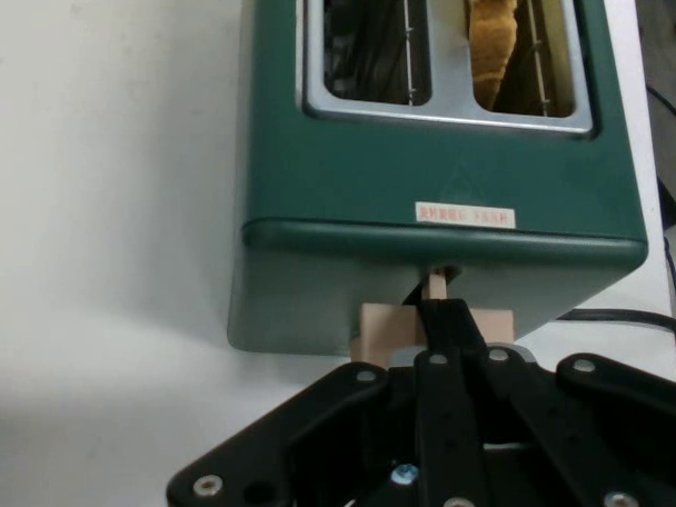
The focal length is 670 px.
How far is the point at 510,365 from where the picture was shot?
0.478 ft

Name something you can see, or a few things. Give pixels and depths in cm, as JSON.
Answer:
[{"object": "toaster", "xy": [444, 171], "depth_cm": 19.3}, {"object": "lever", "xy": [384, 330], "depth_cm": 20.4}]

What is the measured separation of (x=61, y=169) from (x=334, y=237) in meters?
0.216

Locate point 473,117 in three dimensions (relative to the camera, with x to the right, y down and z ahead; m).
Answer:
(0.040, -0.041, 0.202)

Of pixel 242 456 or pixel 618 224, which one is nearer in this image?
pixel 242 456

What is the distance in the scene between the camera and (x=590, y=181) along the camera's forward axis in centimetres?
20.1

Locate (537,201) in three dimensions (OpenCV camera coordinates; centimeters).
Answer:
(5.7, -1.5, 19.5)

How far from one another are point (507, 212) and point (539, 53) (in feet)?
0.247

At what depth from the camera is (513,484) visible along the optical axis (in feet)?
0.371

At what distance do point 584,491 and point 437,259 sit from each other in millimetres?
97

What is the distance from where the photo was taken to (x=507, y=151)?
0.655 ft

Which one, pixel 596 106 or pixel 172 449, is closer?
pixel 596 106

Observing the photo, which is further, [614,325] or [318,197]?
[614,325]

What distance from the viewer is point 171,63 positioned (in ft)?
1.238

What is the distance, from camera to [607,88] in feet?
0.715

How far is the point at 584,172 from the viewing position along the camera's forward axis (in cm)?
20.2

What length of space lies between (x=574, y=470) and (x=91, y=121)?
0.318m

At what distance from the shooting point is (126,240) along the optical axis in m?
0.334
